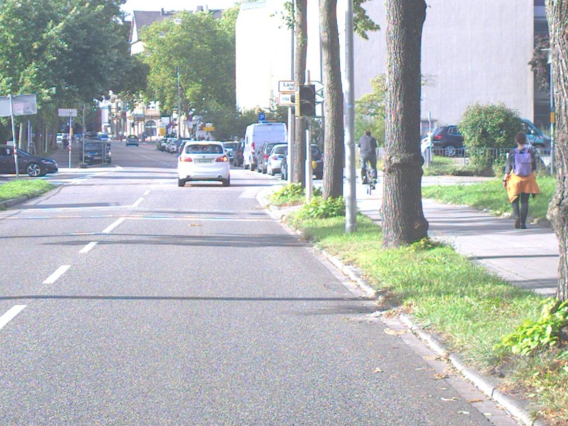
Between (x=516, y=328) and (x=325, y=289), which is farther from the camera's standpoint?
(x=325, y=289)

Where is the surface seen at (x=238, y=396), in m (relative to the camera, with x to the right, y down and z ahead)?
(-0.28, 1.11, 11.09)

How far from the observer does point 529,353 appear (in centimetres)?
1146

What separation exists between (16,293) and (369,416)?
9.12m

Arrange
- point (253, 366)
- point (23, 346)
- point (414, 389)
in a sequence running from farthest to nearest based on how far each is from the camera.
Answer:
point (23, 346), point (253, 366), point (414, 389)

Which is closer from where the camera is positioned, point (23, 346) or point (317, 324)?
point (23, 346)

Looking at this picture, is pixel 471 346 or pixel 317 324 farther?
pixel 317 324

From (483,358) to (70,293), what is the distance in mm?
7513

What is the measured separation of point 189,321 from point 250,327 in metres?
0.67

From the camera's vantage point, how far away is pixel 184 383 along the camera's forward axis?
11698 mm

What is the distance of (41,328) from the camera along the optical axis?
49.3ft

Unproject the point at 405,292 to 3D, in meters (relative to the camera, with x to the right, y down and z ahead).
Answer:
(1.21, 0.79, 18.26)

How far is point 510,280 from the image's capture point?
744 inches

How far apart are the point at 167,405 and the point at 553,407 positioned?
2261 millimetres

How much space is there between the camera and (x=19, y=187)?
176ft

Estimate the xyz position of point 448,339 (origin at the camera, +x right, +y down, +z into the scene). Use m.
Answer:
(1.27, 0.97, 14.15)

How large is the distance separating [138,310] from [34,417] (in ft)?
22.5

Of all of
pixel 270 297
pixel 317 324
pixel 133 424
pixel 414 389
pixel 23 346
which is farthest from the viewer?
pixel 270 297

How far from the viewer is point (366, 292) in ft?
64.3

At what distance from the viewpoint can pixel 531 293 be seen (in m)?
17.2

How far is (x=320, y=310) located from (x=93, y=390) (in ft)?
20.5

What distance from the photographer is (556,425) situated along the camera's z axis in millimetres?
9747

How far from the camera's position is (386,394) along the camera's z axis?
36.7ft
